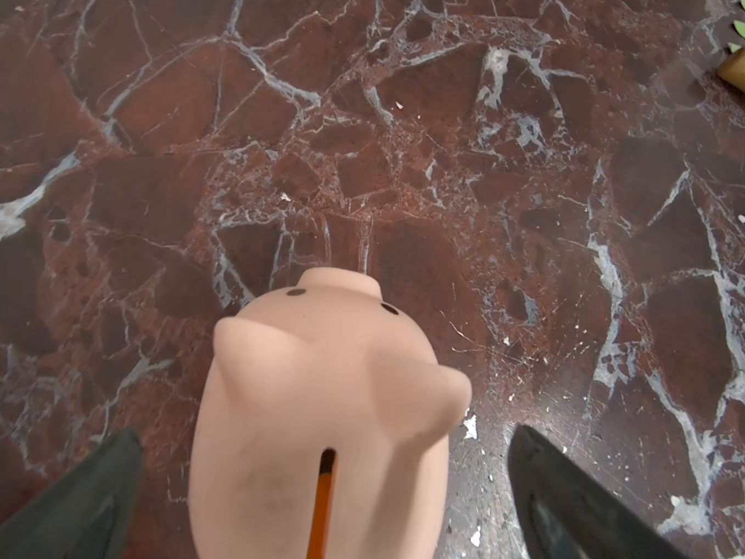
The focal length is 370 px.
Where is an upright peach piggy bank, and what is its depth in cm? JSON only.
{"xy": [323, 424], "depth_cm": 11.0}
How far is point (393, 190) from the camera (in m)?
0.24
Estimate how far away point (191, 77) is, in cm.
25.2
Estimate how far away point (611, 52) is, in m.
0.29
